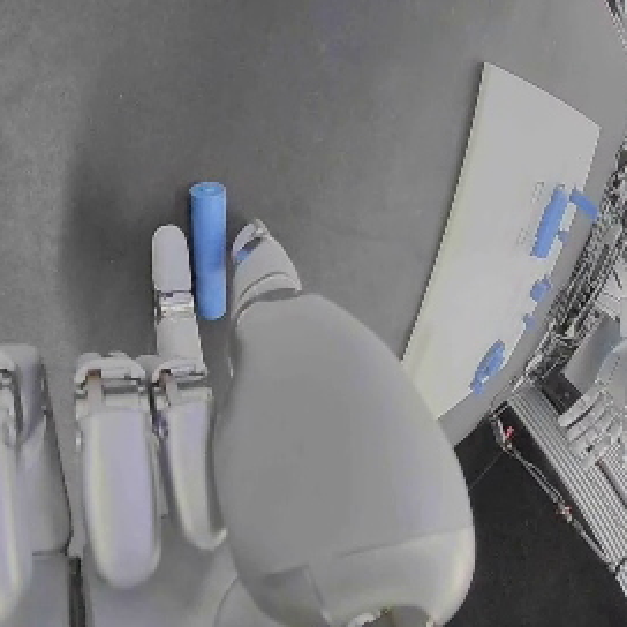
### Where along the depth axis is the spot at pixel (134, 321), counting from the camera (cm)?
Maybe 13.6 cm.

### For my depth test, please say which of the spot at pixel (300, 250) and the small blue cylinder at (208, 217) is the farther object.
The spot at pixel (300, 250), it's more distant.

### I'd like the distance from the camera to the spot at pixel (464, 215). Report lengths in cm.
I'd say 23.2 cm.

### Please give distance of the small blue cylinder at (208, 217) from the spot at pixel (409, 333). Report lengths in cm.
~22.1 cm

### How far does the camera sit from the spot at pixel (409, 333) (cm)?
About 29.0 cm.

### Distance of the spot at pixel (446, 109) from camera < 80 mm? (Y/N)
N

